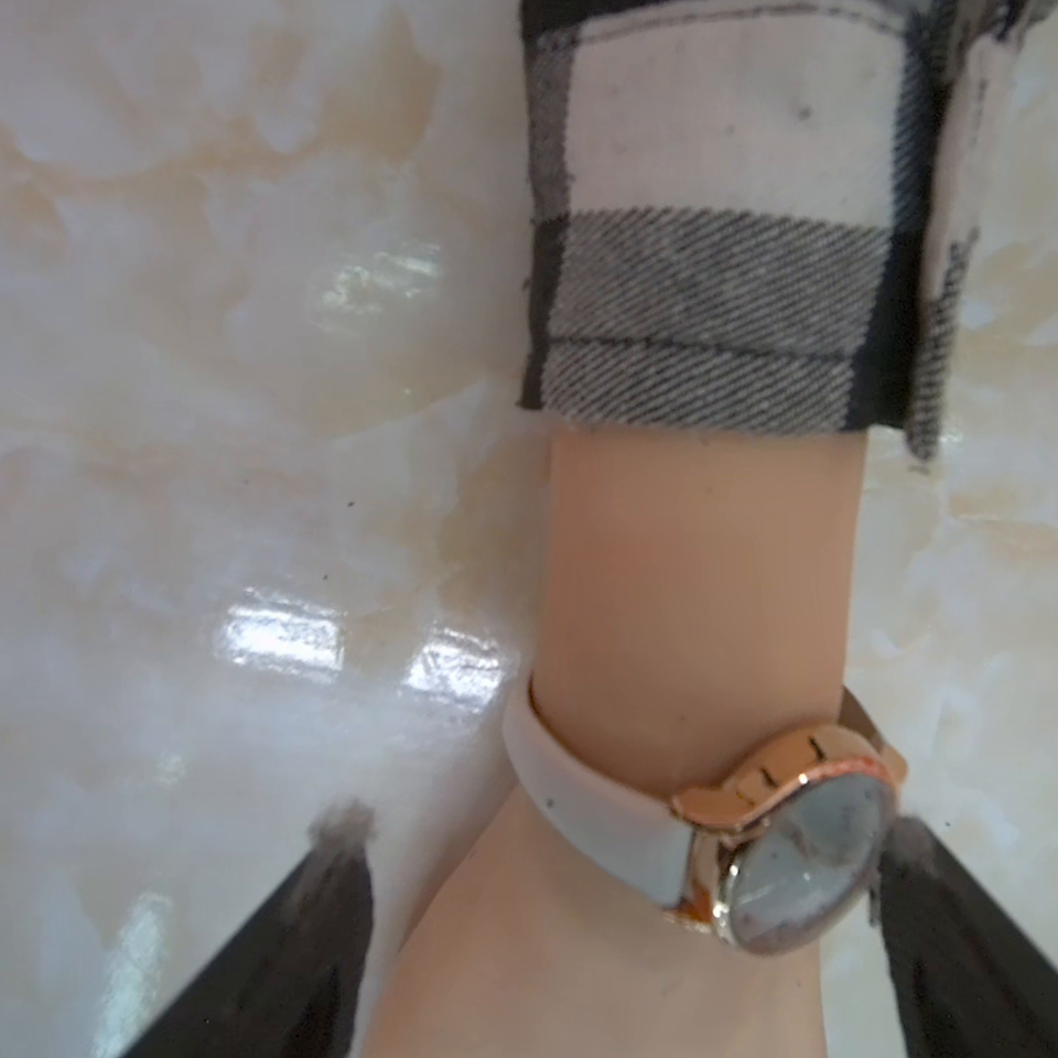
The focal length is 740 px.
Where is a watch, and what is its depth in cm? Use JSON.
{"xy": [756, 851], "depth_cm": 8.8}
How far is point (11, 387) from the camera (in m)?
0.113
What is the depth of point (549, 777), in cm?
9.8
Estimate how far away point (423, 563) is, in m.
0.130
